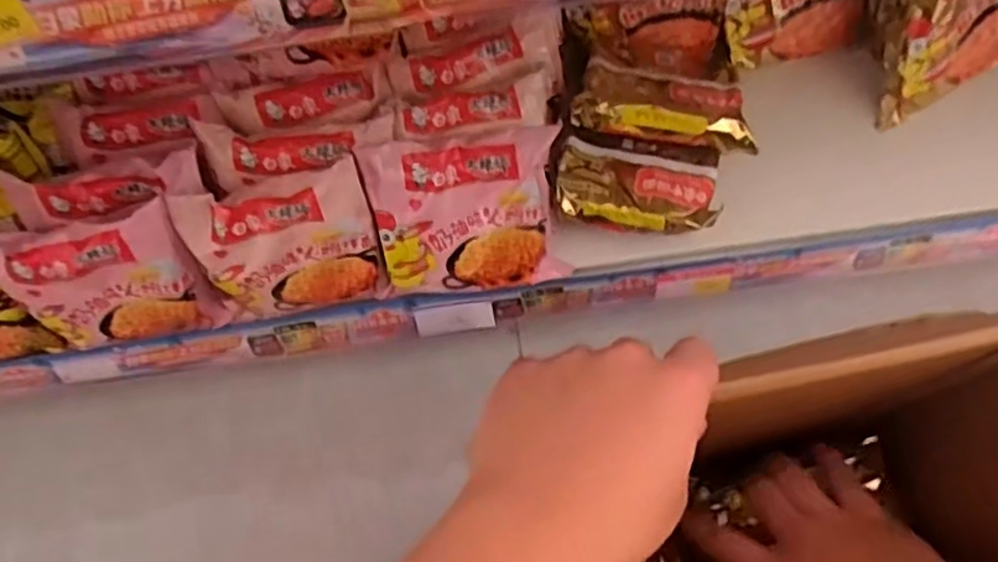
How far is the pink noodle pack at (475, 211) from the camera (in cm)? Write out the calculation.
Endpoints: (354, 154), (558, 132)
Actual span ≈ 17.0 cm
Span in the image = √((558 − 354)² + (154 − 132)²) = 205 px
Focal length ≈ 750 px
Distance from the camera = focal length × actual span / span in the image = 750 × 17.0 / 205 = 62.2 cm
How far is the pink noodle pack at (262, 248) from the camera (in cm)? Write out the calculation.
Endpoints: (191, 254), (371, 214)
Actual span ≈ 14.9 cm
Span in the image = √((371 − 191)² + (254 − 214)²) = 184 px
Distance from the camera = focal length × actual span / span in the image = 750 × 14.9 / 184 = 60.7 cm
